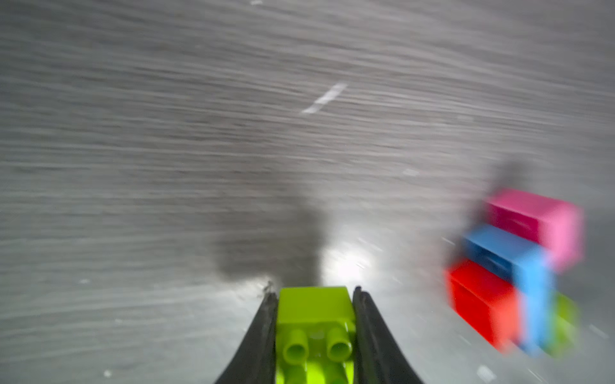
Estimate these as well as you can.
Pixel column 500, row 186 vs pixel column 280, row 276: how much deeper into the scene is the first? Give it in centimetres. 2.6 centimeters
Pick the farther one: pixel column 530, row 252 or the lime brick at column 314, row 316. pixel column 530, row 252
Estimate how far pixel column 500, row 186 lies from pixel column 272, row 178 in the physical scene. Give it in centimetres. 14.5 centimeters
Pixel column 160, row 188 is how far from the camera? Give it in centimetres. 9.1 centimeters
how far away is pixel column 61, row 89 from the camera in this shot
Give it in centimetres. 7.7 centimeters
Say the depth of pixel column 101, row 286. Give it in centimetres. 9.3 centimeters
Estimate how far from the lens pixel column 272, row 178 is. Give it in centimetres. 10.2 centimeters
